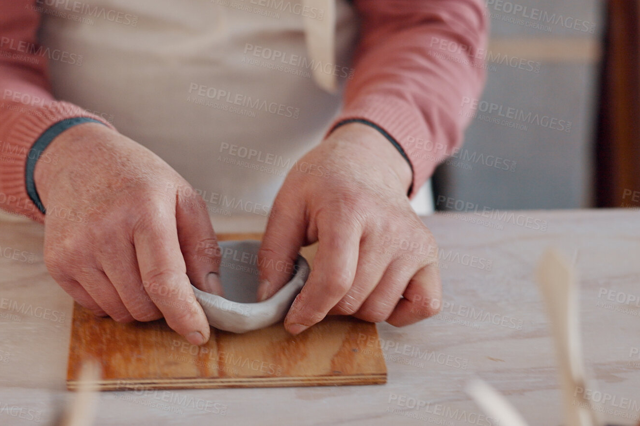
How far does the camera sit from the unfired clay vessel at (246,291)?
About 0.75 meters
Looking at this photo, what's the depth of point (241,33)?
About 1.01 meters
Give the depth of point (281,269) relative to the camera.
About 0.73 meters
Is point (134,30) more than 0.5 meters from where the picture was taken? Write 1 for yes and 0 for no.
1
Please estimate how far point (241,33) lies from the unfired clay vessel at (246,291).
About 0.36 meters
